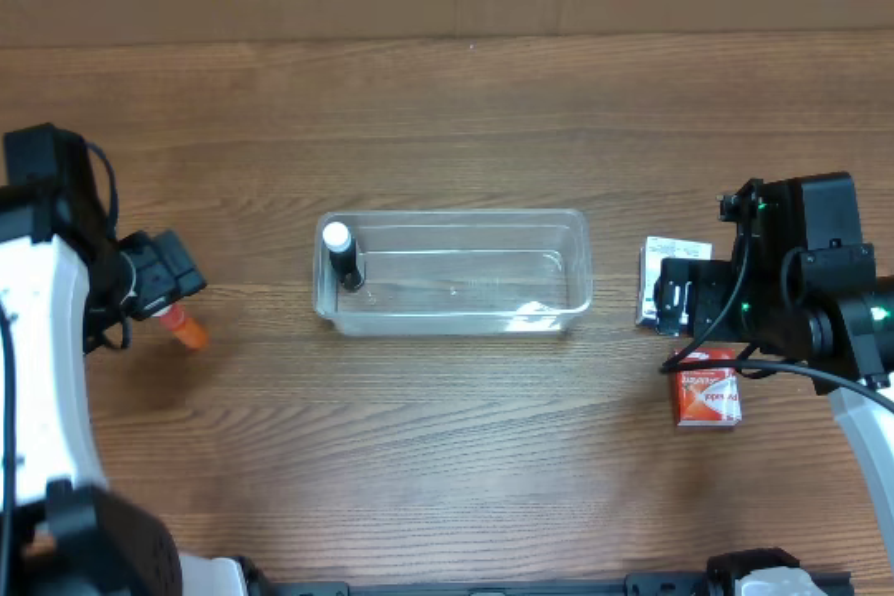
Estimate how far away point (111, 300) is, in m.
0.635
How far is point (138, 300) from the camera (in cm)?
67.2
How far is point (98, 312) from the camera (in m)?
0.651
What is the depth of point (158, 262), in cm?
68.3
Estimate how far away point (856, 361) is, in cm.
43.5
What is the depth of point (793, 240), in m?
0.518
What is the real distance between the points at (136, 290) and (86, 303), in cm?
4.7
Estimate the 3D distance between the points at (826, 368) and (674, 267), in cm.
19.1
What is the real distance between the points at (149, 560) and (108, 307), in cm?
27.0
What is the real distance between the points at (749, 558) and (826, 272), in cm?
32.9
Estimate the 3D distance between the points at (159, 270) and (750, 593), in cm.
59.1
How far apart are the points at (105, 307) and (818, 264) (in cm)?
55.5
